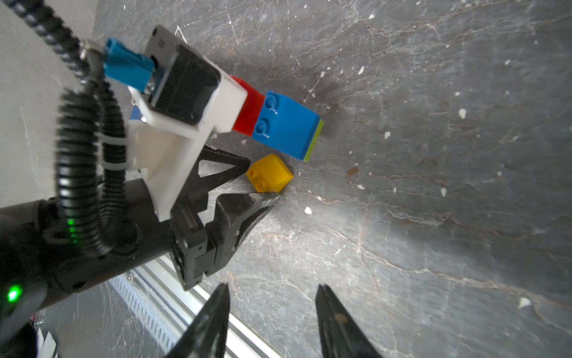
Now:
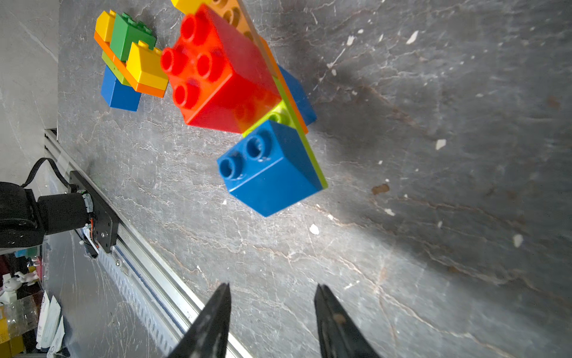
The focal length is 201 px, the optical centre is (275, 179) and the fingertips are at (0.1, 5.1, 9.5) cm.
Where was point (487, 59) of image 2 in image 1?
[406, 80]
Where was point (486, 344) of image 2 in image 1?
[438, 274]
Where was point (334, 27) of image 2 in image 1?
[311, 66]
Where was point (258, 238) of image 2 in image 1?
[263, 226]
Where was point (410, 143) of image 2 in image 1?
[368, 136]
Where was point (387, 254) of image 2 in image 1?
[363, 219]
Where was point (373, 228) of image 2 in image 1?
[351, 201]
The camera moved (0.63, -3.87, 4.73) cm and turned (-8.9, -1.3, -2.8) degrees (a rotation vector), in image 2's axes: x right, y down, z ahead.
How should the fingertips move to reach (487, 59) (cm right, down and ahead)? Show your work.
In image 1: (406, 80)
Lens distortion: small
Without the rotation = (406, 80) rotated by (8.9, 1.3, 2.8) degrees = (432, 43)
Parallax in x = 432 − 487 = -55 px
Pixels from centre = 432 − 275 = 157 px
Depth = (focal length × move right − pixels from centre × move ahead) / parallax = (201 × 0.63 − 157 × 4.73) / (-55) = (126.63 − 742.61) / (-55) = -615.98 / (-55) = 11.2 cm
Right of the camera ≈ 11.9 cm
Down from the camera ≈ -6.3 cm
Offset = (right, down, depth) − fingertips = (11.9, -6.3, 11.2) − (0.1, 5.1, 9.5) = (11.8, -11.4, 1.7) cm
Between the fingers? no
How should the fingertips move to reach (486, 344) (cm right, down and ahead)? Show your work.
In image 1: (438, 274)
Lens distortion: small
Without the rotation = (438, 274) rotated by (8.9, 1.3, 2.8) degrees = (431, 247)
Parallax in y = 247 − 344 = -97 px
Pixels from centre = 247 − 179 = 68 px
Depth = (focal length × move down − pixels from centre × move ahead) / parallax = (201 × (-3.87) − 68 × 4.73) / (-97) = (-777.87 − 321.64) / (-97) = -1099.51 / (-97) = 11.3 cm
Right of the camera ≈ 11.9 cm
Down from the camera ≈ 8.6 cm
Offset = (right, down, depth) − fingertips = (11.9, 8.6, 11.3) − (0.1, 5.1, 9.5) = (11.8, 3.5, 1.8) cm
Between the fingers? no
